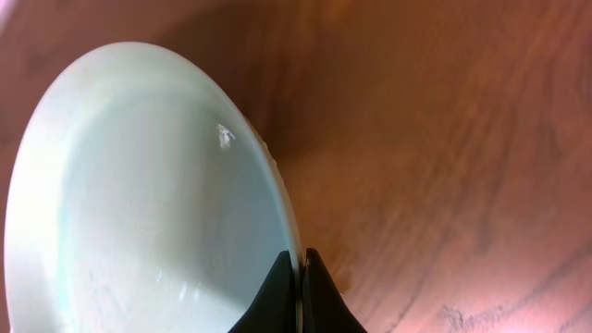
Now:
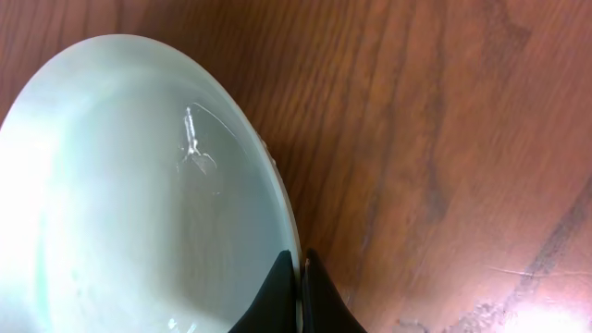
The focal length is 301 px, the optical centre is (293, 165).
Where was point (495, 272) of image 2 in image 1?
[510, 289]
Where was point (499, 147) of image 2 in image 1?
[528, 217]
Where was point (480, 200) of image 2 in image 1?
[510, 246]
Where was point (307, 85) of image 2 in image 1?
[412, 152]
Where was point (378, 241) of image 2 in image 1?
[441, 258]
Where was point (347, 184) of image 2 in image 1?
[427, 220]
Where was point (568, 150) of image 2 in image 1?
[570, 228]
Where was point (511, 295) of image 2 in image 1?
[517, 304]
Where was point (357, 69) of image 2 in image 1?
[448, 150]
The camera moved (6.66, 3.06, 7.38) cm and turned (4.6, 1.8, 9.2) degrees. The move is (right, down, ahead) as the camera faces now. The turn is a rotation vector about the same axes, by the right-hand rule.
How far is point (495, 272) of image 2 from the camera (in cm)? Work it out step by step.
Match in image 1: (510, 289)
Lens distortion: small
Corrected for the turn = (510, 289) rotated by (-4.6, -1.8, -9.2) degrees = (522, 278)
Parallax in x = 522 - 495 = 27 px
Pixels from centre = 522 - 293 = 229 px
Depth = (focal length * move right - pixels from centre * move ahead) / parallax = (301 * 6.66 - 229 * 7.38) / 27 = (2004.66 - 1690.02) / 27 = 314.64 / 27 = 11.7 cm
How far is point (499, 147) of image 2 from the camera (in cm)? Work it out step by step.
Match in image 1: (528, 217)
Lens distortion: small
Corrected for the turn = (528, 217) rotated by (-4.6, -1.8, -9.2) degrees = (523, 203)
Parallax in y = 203 - 147 = 56 px
Pixels from centre = 203 - 165 = 38 px
Depth = (focal length * move down - pixels from centre * move ahead) / parallax = (301 * 3.06 - 38 * 7.38) / 56 = (921.06 - 280.44) / 56 = 640.62 / 56 = 11.4 cm
